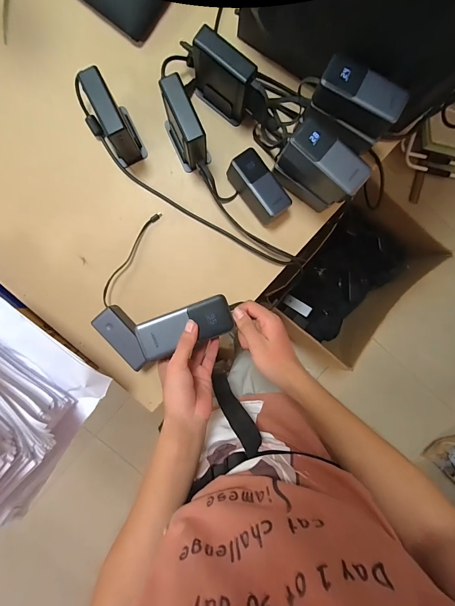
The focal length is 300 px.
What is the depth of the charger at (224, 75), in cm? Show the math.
Endpoints: (204, 25), (237, 125)
Physical size ≈ 18.6 cm
Size in the image = √((237 - 204)² + (125 - 25)²) = 105 px
Depth = focal length × physical size / size in the image = 300 × 18.6 / 105 = 53.1 cm
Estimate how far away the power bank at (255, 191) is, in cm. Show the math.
Endpoints: (234, 157), (278, 217)
Physical size ≈ 14.3 cm
Size in the image = √((278 - 234)² + (217 - 157)²) = 74 px
Depth = focal length × physical size / size in the image = 300 × 14.3 / 74 = 58.0 cm
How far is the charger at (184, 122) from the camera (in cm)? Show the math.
Endpoints: (162, 76), (202, 165)
Physical size ≈ 17.1 cm
Size in the image = √((202 - 162)² + (165 - 76)²) = 98 px
Depth = focal length × physical size / size in the image = 300 × 17.1 / 98 = 52.3 cm
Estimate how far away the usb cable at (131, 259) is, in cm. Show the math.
Endpoints: (158, 212), (103, 304)
Physical size ≈ 21.0 cm
Size in the image = √((158 - 103)² + (304 - 212)²) = 107 px
Depth = focal length × physical size / size in the image = 300 × 21.0 / 107 = 58.9 cm
